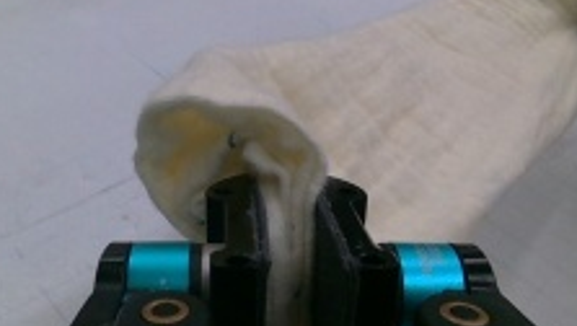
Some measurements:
front-most of the surface at 156,76, the surface at 91,216:
the surface at 91,216
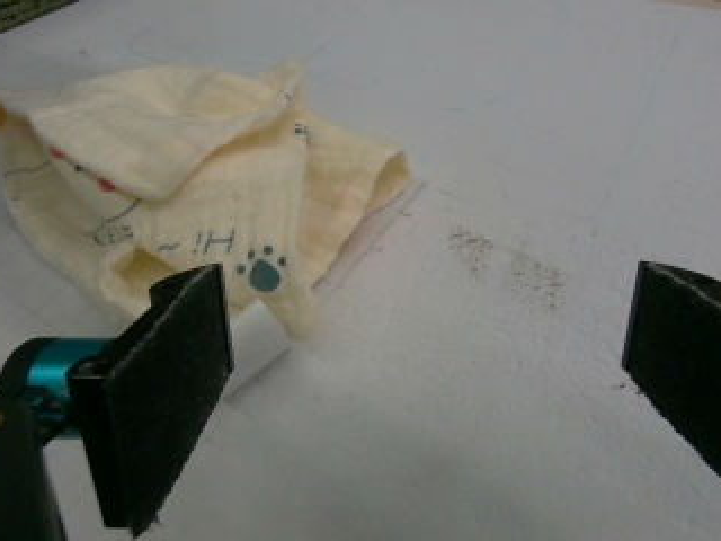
front-most of the surface at 194,246, the surface at 568,440:
the surface at 568,440
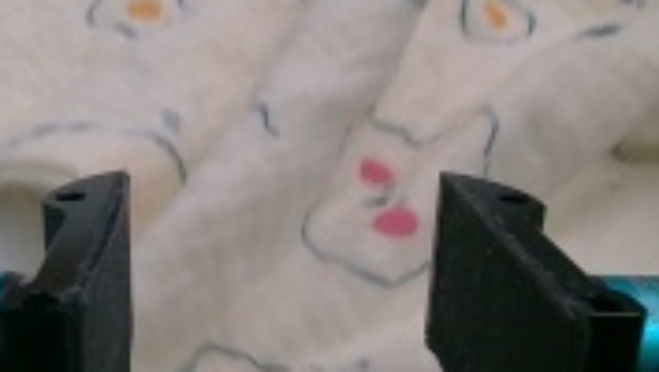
front-most of the surface at 485,303, the surface at 206,306:
the surface at 485,303
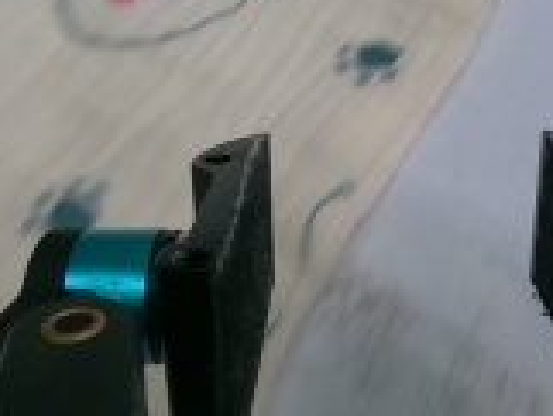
front-most of the surface at 400,338, the surface at 80,128:
the surface at 400,338
